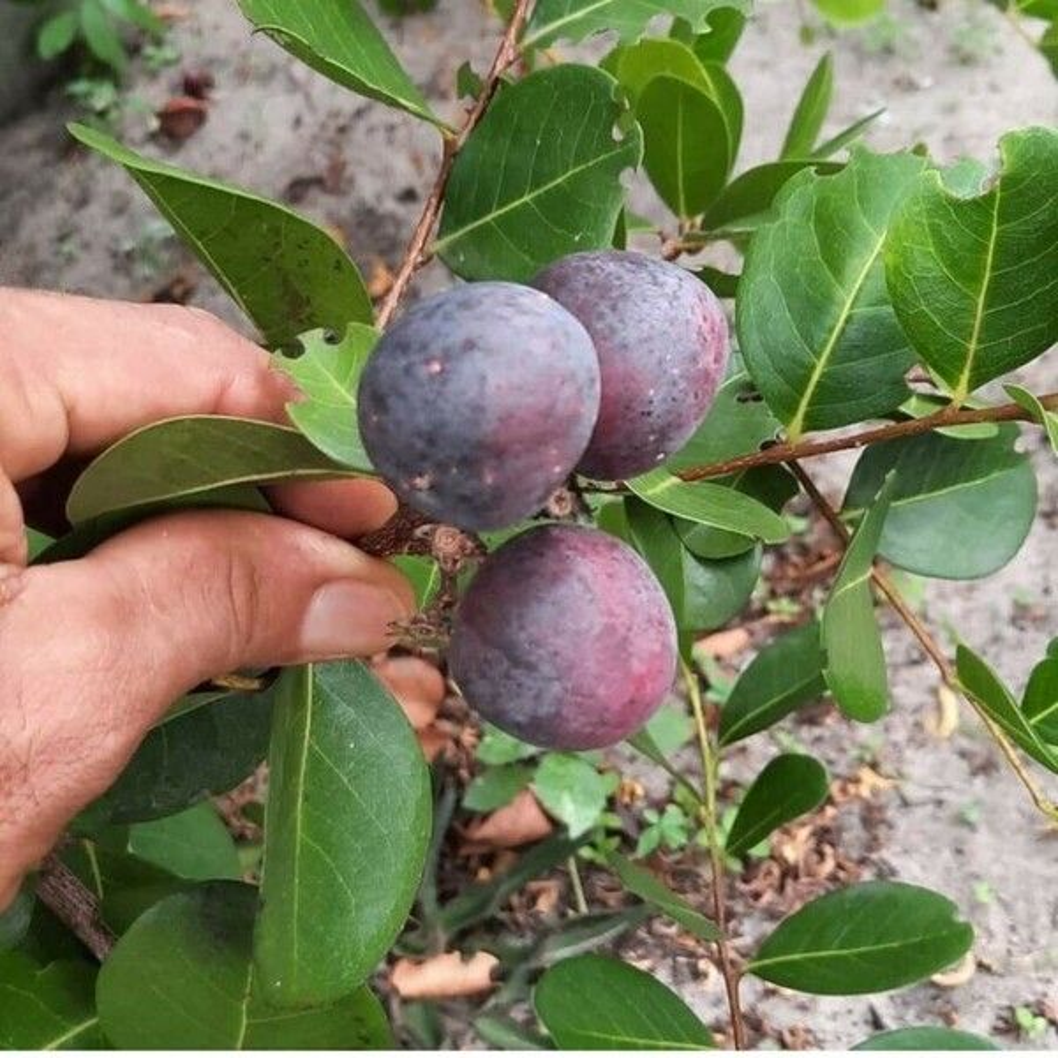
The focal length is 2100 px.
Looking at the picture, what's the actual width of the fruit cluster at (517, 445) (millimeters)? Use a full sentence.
Measured across, the fruit cluster at (517, 445) comes to 41 mm.
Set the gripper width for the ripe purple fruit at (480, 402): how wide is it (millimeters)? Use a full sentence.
The width across the ripe purple fruit at (480, 402) works out to 30 mm.
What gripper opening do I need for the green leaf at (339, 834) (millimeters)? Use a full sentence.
The breadth of the green leaf at (339, 834) is about 25 mm.
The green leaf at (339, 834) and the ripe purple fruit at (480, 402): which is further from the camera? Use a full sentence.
In terms of distance to the camera, between the green leaf at (339, 834) and the ripe purple fruit at (480, 402) the larger belongs to the green leaf.
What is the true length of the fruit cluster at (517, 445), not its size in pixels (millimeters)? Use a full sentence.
At its longest, the fruit cluster at (517, 445) measures roughly 62 mm.
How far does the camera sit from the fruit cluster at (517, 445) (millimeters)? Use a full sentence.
In camera coordinates, the fruit cluster at (517, 445) has a depth of 253 mm.
